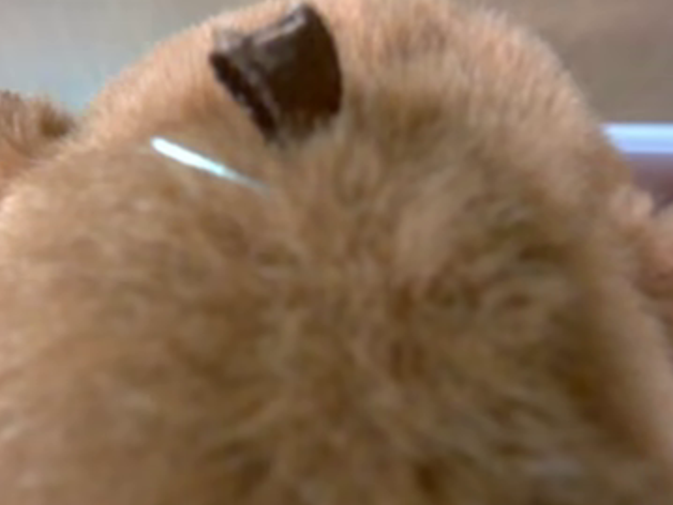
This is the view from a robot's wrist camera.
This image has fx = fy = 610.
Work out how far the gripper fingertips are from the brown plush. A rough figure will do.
Approximately 47 mm
